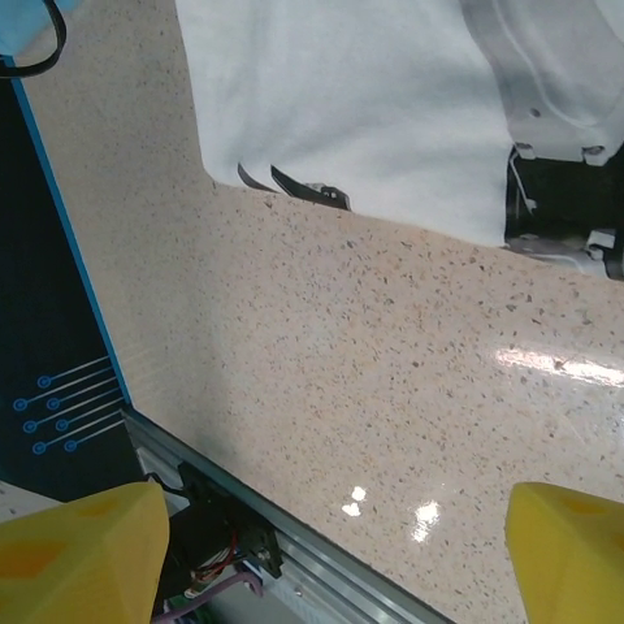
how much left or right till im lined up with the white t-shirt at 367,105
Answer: Right 15 millimetres
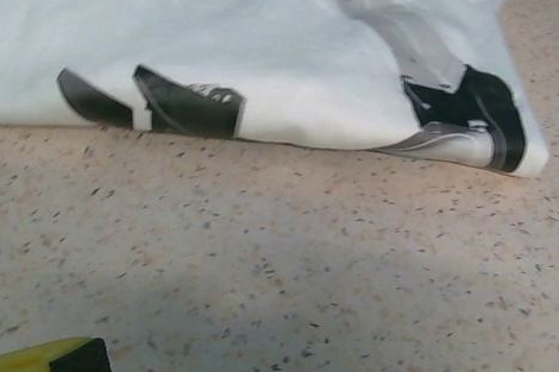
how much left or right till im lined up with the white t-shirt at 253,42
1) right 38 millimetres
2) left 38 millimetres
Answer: 2
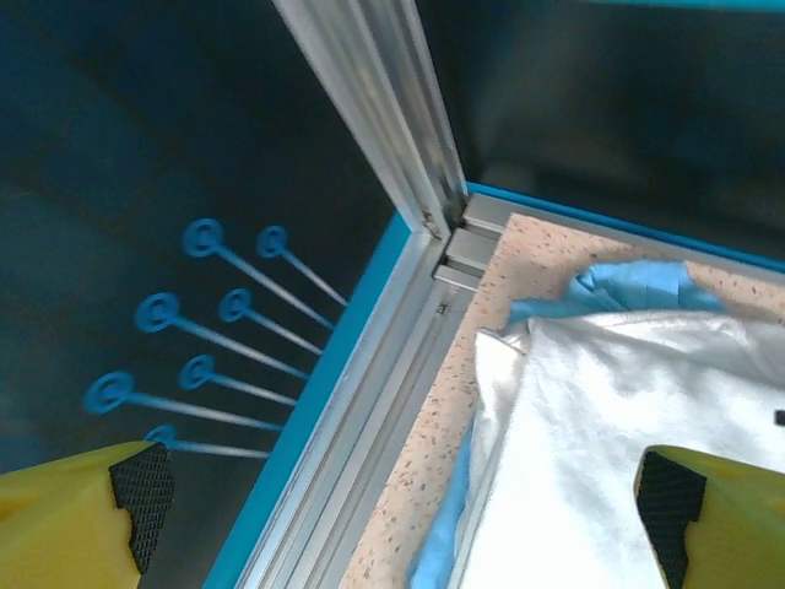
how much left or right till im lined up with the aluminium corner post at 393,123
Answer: Left 5 millimetres
